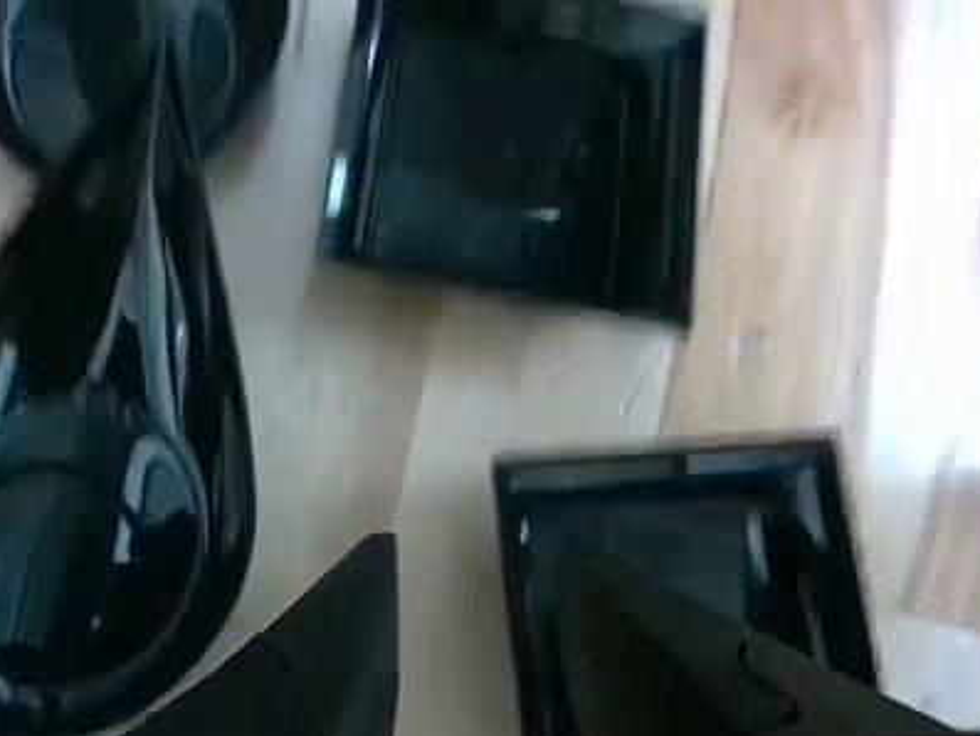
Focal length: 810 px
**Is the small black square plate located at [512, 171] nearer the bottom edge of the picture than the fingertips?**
no

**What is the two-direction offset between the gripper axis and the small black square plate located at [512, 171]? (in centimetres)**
0.6 cm right / 5.1 cm up

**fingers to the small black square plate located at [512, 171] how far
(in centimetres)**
7.0 cm

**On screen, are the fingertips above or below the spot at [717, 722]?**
above

